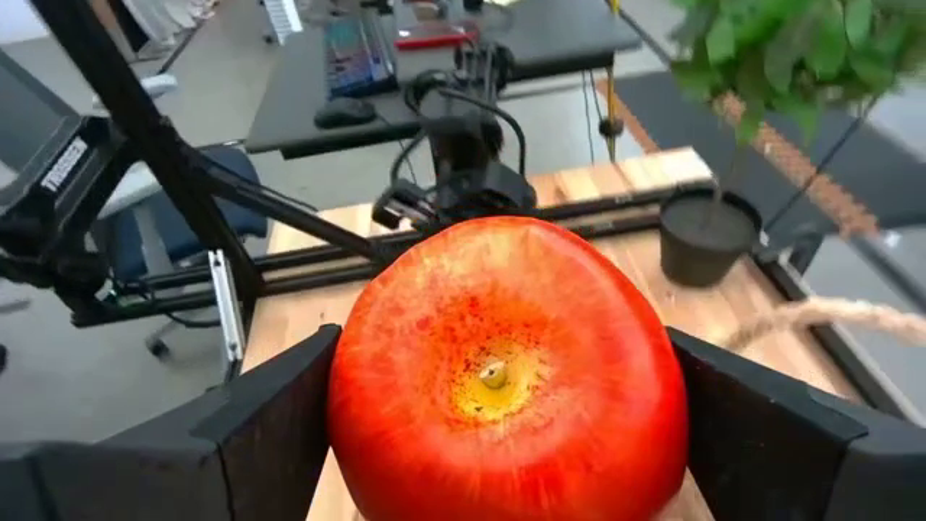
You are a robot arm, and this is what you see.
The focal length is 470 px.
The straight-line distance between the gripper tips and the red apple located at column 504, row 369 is 0.027 metres.
